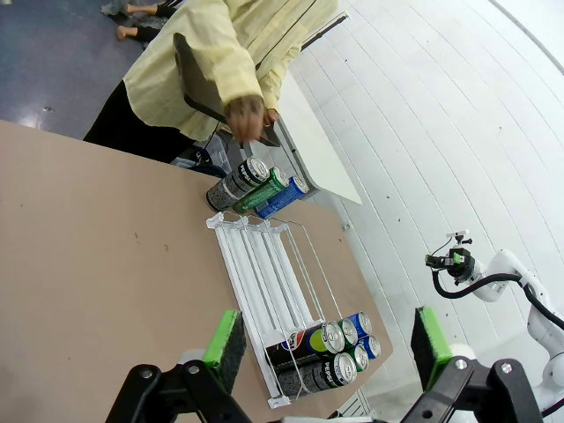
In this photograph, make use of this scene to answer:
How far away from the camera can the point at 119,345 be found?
0.36 meters

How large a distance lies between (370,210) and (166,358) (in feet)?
6.14

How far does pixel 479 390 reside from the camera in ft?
0.26

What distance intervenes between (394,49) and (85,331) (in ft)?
8.59

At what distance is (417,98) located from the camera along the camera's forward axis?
202.6 cm

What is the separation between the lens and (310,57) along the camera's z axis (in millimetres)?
2645

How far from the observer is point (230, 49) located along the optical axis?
2.056ft

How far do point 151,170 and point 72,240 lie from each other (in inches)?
9.02

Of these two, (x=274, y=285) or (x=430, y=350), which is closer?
(x=430, y=350)

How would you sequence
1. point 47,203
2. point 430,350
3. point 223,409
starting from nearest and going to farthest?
point 223,409 < point 430,350 < point 47,203

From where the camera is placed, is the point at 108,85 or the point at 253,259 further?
the point at 108,85

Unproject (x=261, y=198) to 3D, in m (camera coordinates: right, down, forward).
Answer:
(-0.043, -0.036, 0.702)

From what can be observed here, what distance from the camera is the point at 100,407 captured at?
0.948ft

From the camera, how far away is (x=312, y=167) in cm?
133.9

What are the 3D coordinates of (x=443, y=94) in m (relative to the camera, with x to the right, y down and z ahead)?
(1.135, -0.840, 1.920)

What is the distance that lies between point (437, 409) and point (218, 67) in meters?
0.70

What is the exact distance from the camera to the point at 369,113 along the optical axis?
2.22 m

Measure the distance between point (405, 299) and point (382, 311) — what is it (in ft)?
0.57

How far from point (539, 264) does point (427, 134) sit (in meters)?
1.11

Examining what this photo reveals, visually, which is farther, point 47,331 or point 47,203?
point 47,203

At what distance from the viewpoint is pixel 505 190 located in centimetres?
158.7

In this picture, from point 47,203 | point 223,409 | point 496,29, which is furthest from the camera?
point 496,29

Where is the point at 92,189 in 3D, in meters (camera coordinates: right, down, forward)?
(-0.296, -0.041, 0.441)
